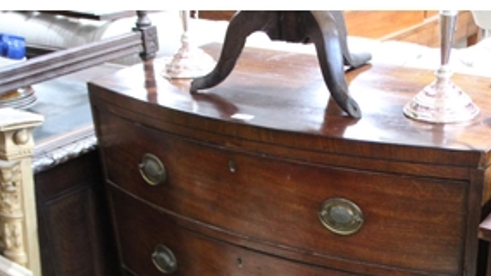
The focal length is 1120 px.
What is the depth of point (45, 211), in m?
2.592
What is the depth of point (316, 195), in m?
2.174
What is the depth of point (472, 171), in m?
2.019
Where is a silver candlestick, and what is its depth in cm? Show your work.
Location: (443, 87)
Edge pixels: (440, 123), (448, 11)
Size in pixels = sqrt((448 - 440)^2 + (123 - 11)^2) = 112 px
Physical size: about 21.8 cm
Distance from the camera = focal length * physical size / size in pixels = 1120 * 21.8 / 112 = 218.0 cm
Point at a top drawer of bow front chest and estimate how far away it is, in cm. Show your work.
Location: (293, 199)
Edge pixels: (104, 154), (462, 240)
Size in pixels = sqrt((462 - 104)^2 + (240 - 154)^2) = 368 px
Physical size: about 72.9 cm
Distance from the camera = focal length * physical size / size in pixels = 1120 * 72.9 / 368 = 221.9 cm
